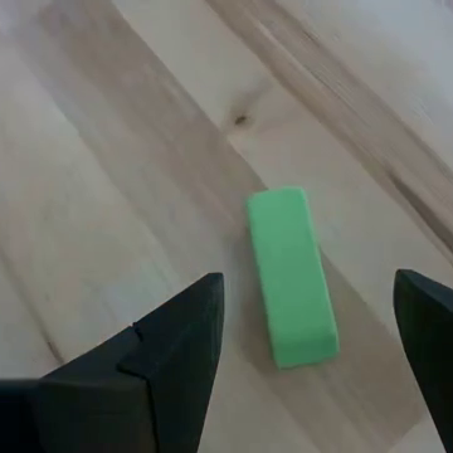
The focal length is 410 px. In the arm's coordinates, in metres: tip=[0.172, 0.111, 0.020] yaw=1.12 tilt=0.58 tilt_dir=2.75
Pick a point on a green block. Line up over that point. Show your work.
Green block: at (291, 277)
Where the gripper would land: (312, 298)
Error right in the picture ~ -0.008 m
Error up in the picture ~ 0.006 m
Picture right, in the arm's axes = (cos(yaw), sin(yaw)) = (cos(1.12), sin(1.12)) = (0.436, 0.900)
Picture up, in the arm's axes = (-sin(yaw), cos(yaw)) = (-0.900, 0.436)
Move = error right * picture right + error up * picture up = -0.008 * (0.436, 0.900) + 0.006 * (-0.900, 0.436) = (-0.009, -0.005) m
Target = tip + move = (0.172, 0.111) + (-0.009, -0.005) = (0.163, 0.106) m
Length of the move = sqrt((-0.009)**2 + (-0.005)**2) = 0.010 m
Lined up before moving (within 0.02 m)? 0.010 < 0.02, so yes
